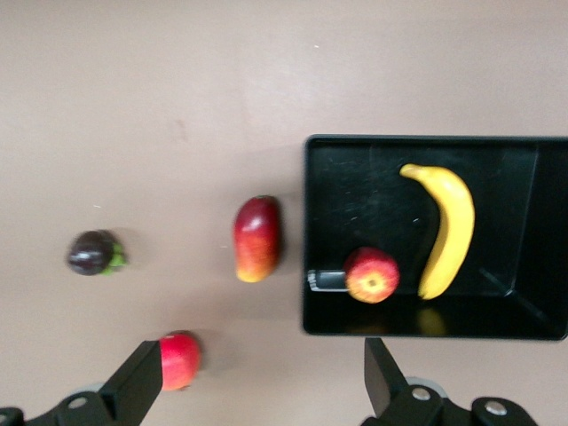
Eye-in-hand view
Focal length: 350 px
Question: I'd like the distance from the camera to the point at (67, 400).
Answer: about 10.3 cm

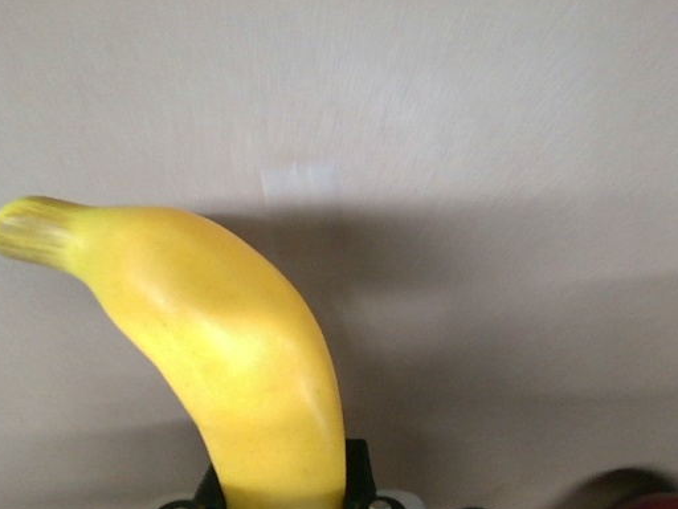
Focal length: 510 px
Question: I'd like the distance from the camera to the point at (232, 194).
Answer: about 16.0 cm

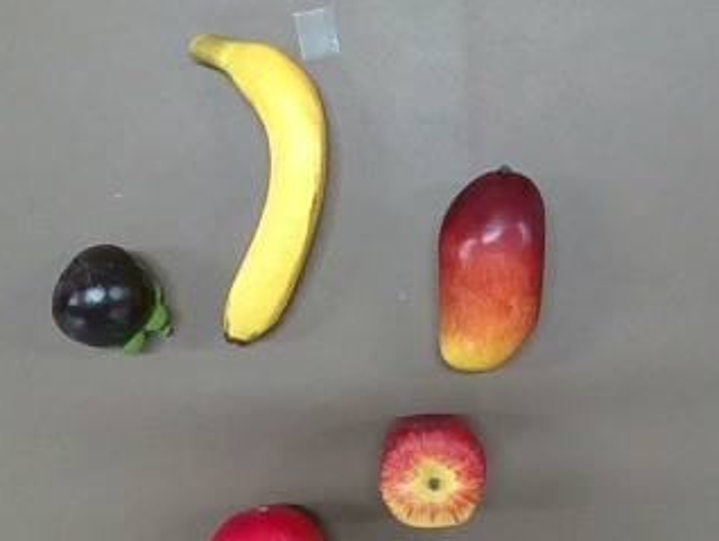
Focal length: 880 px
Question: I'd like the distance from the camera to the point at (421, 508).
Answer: about 51.0 cm

